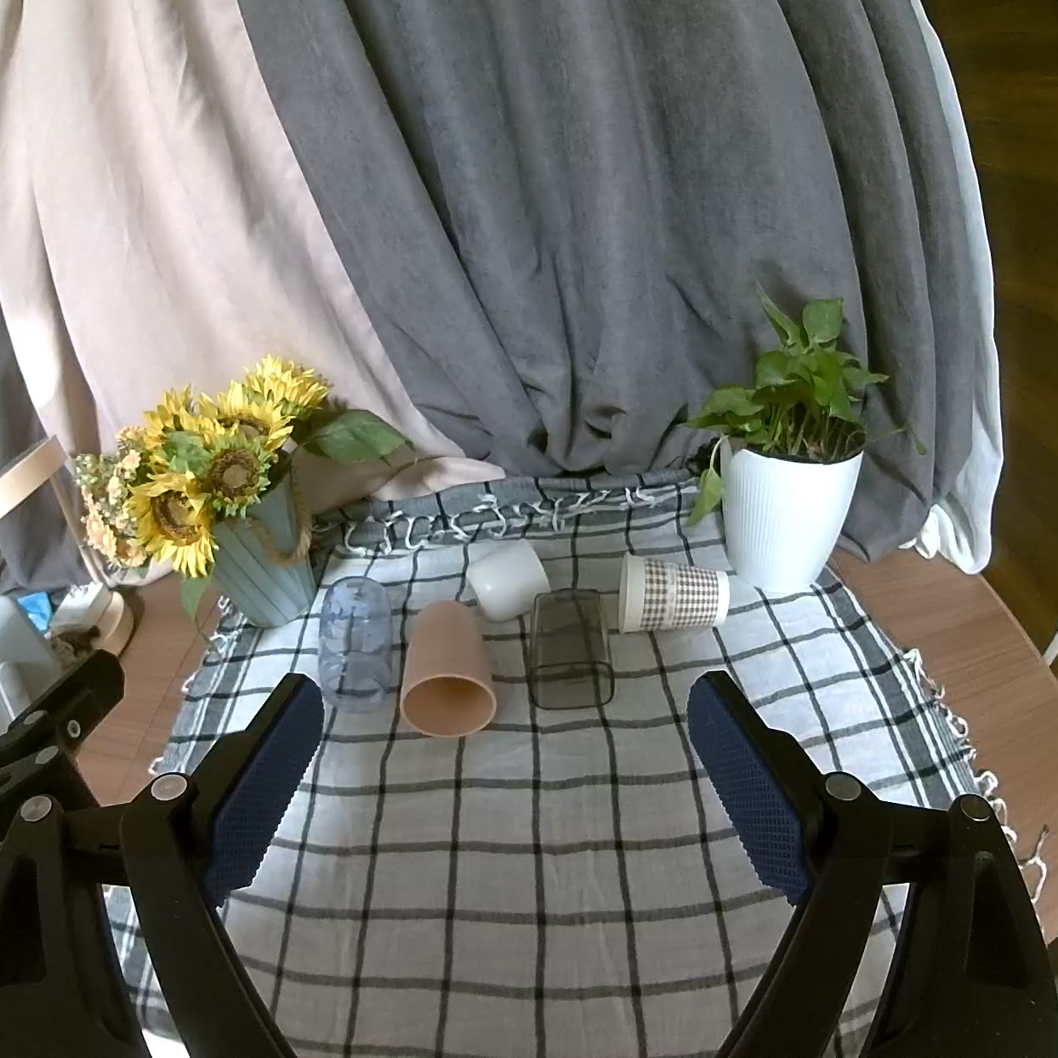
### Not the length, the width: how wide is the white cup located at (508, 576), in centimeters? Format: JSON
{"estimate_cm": 6.7}

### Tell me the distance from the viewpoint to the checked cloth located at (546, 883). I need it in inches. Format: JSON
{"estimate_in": 11.4}

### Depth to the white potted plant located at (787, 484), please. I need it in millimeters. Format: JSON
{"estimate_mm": 385}

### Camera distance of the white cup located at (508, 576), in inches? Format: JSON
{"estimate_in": 18.7}

